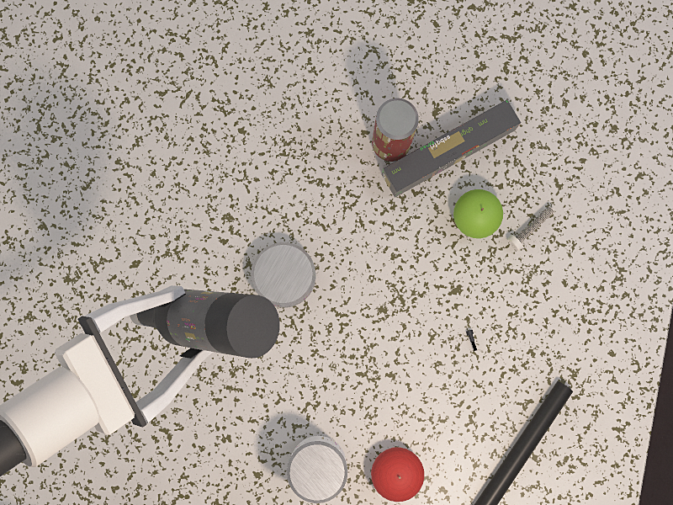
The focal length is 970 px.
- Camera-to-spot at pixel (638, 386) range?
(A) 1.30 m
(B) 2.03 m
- A
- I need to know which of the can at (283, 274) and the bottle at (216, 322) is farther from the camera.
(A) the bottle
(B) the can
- B
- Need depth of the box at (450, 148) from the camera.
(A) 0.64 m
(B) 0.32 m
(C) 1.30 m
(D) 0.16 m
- C
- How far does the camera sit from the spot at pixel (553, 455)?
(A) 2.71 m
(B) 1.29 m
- B
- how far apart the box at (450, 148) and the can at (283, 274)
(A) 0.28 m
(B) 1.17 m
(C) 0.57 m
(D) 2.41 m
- A
